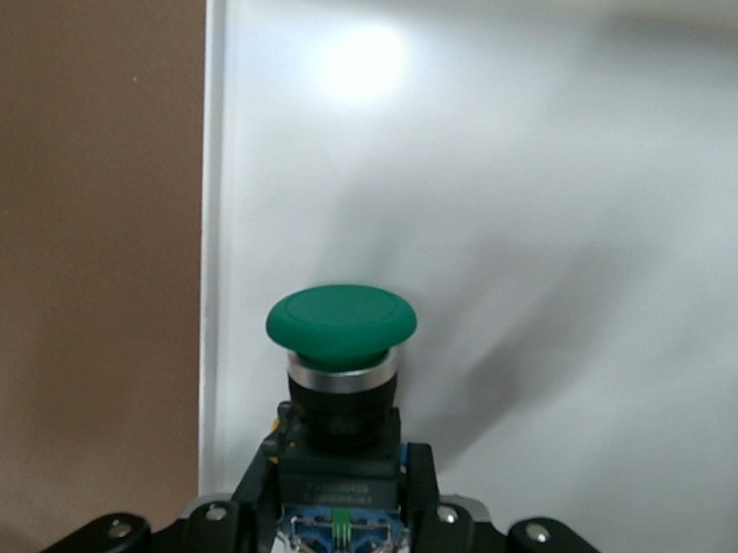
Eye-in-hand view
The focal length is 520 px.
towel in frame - Nope
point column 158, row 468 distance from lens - 27cm
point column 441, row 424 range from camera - 25cm
